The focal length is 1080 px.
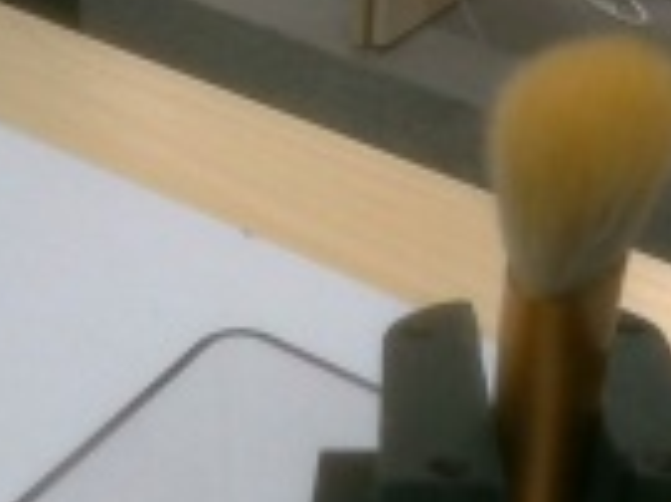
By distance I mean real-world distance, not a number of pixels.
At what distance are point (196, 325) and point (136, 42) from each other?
1637 mm

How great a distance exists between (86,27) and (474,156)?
733 mm

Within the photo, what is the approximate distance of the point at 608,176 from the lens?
7.4 centimetres

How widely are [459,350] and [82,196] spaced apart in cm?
29.1

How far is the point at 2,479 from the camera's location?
272mm

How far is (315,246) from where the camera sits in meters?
0.38

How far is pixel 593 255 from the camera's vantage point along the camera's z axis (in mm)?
78

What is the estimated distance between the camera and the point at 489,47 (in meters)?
1.93

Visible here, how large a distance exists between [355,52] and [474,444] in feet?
6.06

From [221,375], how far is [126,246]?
193 millimetres

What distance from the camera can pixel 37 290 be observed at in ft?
1.08

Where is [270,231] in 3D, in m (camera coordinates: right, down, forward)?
(-0.022, -0.006, 0.388)

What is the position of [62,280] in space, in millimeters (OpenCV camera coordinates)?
(-82, 10, 333)

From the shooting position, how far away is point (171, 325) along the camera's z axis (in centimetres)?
32.0

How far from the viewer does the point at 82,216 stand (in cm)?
35.9

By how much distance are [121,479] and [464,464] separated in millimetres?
85

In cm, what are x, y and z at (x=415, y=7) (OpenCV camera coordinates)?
(14.3, -42.2, 191.2)

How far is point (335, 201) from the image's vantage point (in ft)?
1.33
